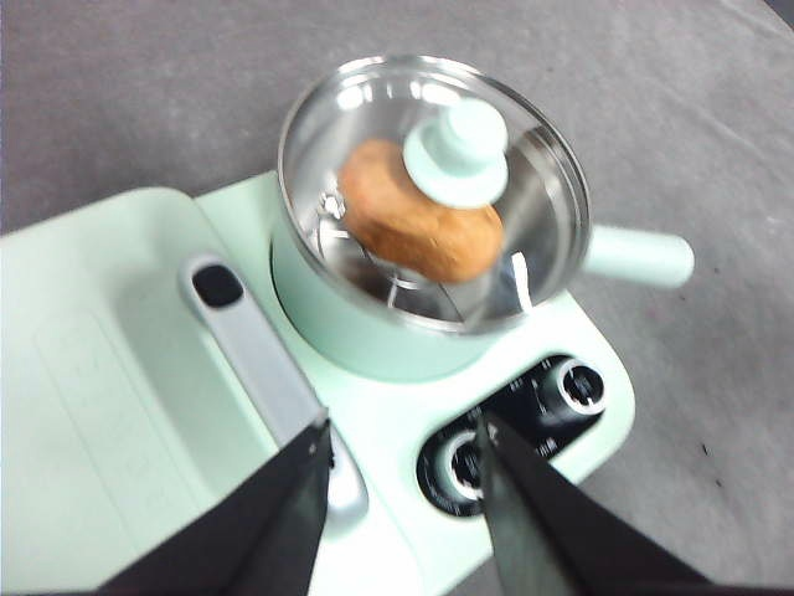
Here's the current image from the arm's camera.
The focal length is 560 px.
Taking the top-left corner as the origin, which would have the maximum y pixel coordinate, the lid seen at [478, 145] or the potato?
The potato
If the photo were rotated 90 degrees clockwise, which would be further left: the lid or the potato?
The potato
